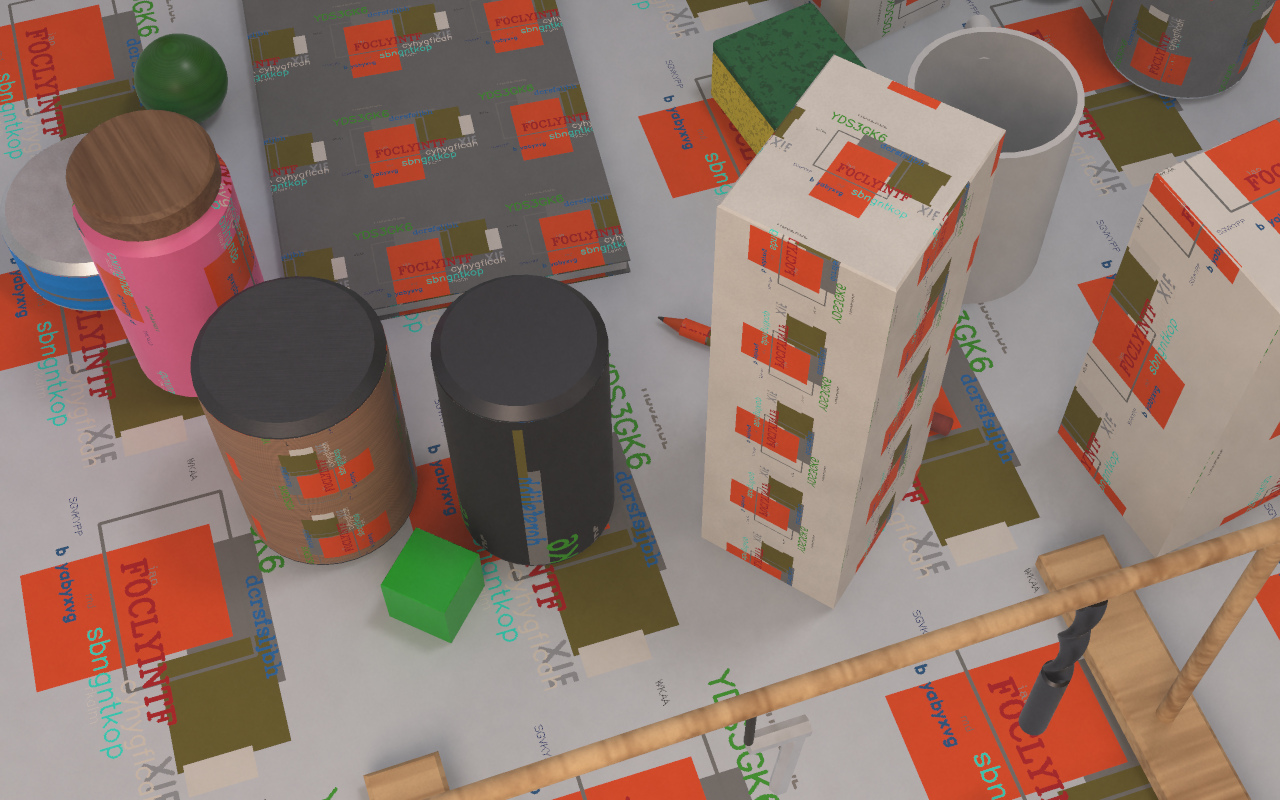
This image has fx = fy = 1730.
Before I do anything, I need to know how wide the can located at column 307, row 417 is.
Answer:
about 7.2 centimeters
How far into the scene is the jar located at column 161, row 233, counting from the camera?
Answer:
about 67.2 centimeters
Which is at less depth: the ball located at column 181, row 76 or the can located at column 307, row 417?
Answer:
the can
